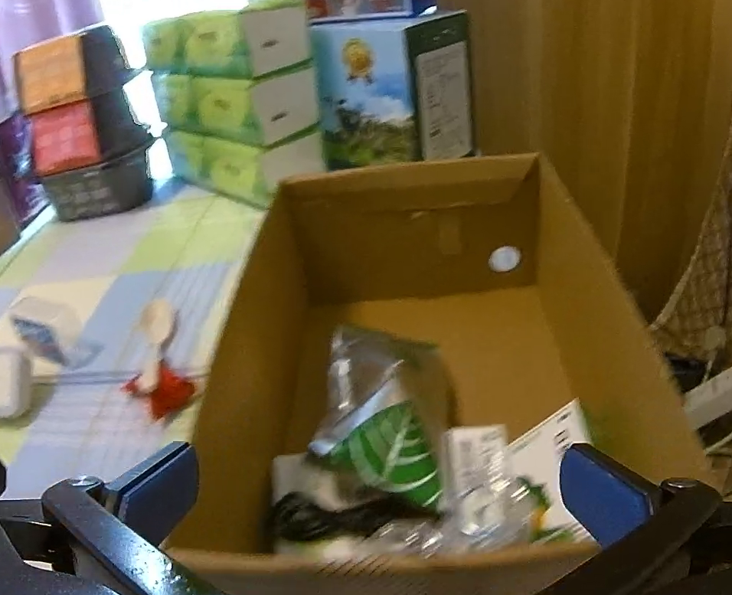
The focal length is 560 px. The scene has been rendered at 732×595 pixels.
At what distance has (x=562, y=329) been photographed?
42.0 cm

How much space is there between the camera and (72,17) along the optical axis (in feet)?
4.521

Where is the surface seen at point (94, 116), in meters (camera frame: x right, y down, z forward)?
(-0.357, -0.239, 0.670)

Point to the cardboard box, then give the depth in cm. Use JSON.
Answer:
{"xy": [259, 317], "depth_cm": 36.7}

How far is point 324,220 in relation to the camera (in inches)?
18.48

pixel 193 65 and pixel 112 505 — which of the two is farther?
pixel 193 65

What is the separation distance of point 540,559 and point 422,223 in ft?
1.087

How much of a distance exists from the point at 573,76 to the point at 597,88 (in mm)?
44

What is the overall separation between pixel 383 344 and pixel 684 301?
0.706m

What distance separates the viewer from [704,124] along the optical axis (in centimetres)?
79.8

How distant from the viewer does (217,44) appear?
0.590 metres

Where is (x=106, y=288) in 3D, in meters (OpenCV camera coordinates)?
(-0.296, -0.012, 0.608)

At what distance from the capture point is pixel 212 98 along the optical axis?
64.8cm

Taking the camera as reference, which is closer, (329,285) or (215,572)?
(215,572)

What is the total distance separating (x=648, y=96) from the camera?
30.51 inches

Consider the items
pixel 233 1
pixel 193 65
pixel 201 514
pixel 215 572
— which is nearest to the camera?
pixel 215 572

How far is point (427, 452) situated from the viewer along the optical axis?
0.311 meters

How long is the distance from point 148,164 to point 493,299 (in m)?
0.519
